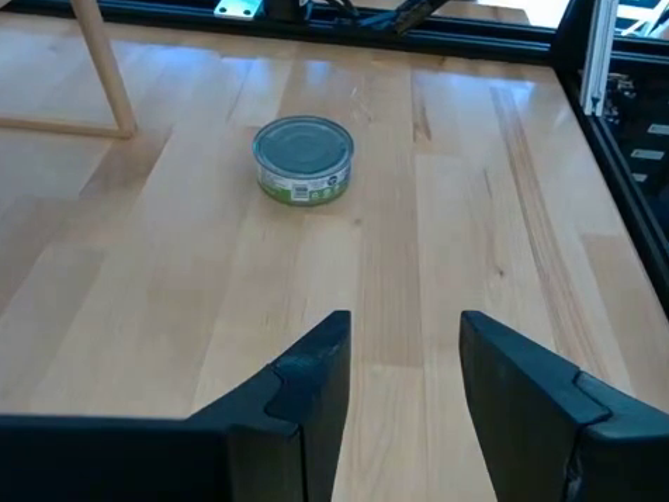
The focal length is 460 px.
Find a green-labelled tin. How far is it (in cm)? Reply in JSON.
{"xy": [302, 148], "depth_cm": 37.9}
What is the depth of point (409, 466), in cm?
25.5
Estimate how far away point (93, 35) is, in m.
0.352
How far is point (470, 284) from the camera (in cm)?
34.2
